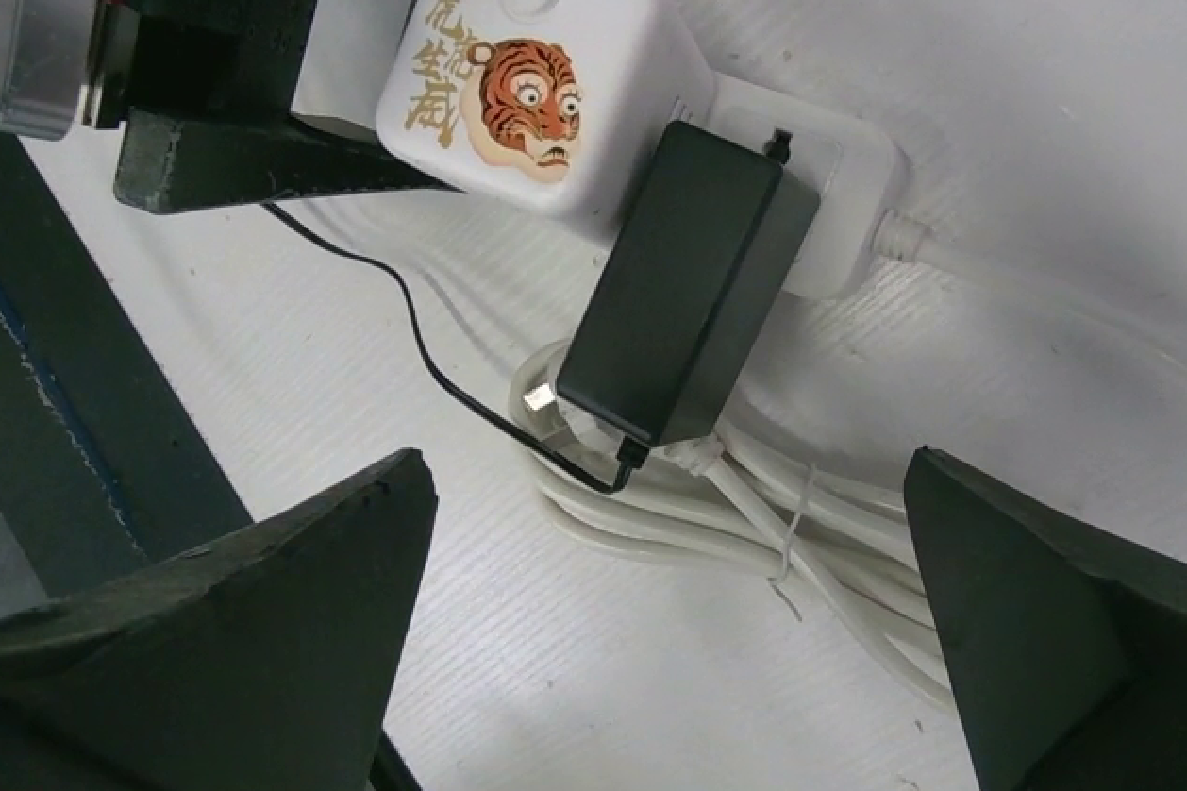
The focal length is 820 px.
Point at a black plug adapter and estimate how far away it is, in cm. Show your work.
Location: (719, 210)
Endpoints: (620, 429), (748, 151)
Size in the image = sqrt((748 - 620)^2 + (429 - 151)^2) = 306 px
Real size ≈ 6.8 cm
Distance from the camera = focal length * real size / size in the image = 820 * 6.8 / 306 = 18.2 cm
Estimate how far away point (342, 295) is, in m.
0.308
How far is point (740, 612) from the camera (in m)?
0.266
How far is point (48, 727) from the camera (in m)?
0.059
